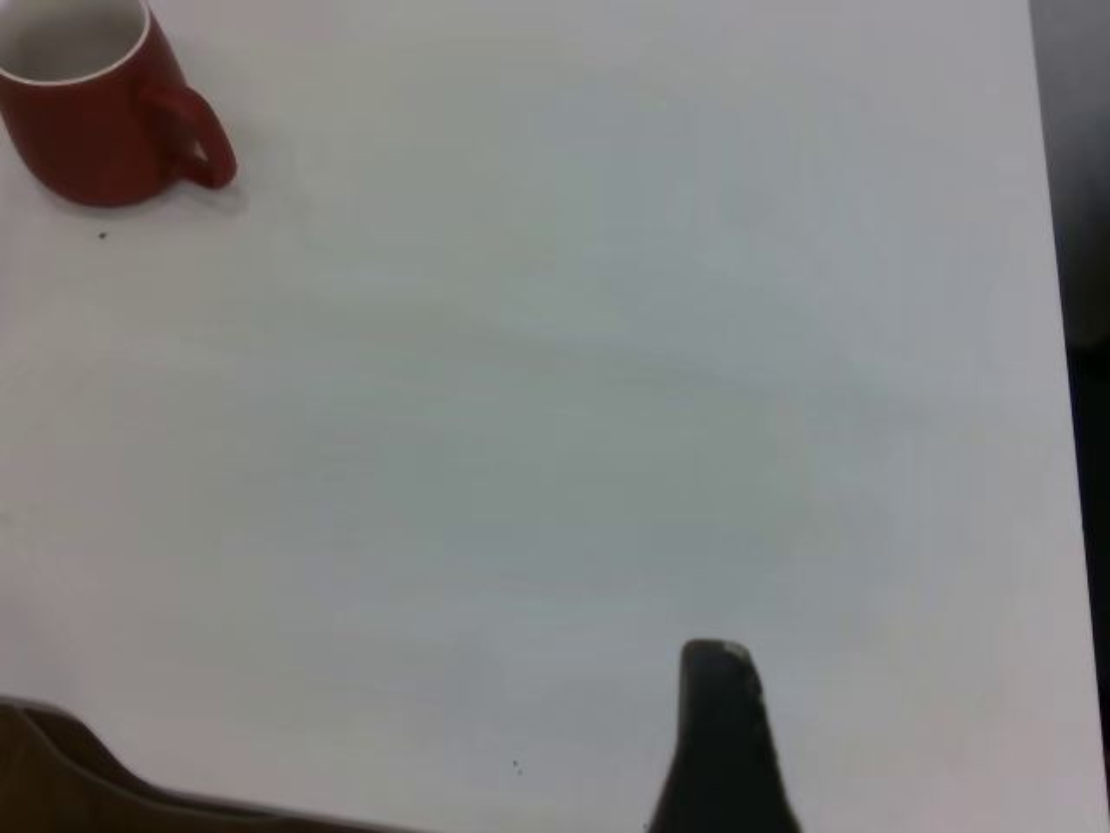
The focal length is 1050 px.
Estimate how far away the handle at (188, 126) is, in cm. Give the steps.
Real span ~ 6.1 cm
Edges: (165, 85), (223, 186)
Span in pixels = sqrt((223 - 165)**2 + (186 - 85)**2) = 116 px
Distance from the camera = focal length * real span / span in pixels = 1050 * 6.1 / 116 = 55.2 cm
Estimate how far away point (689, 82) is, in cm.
65.1
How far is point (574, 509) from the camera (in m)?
0.512
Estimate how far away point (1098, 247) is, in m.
0.907
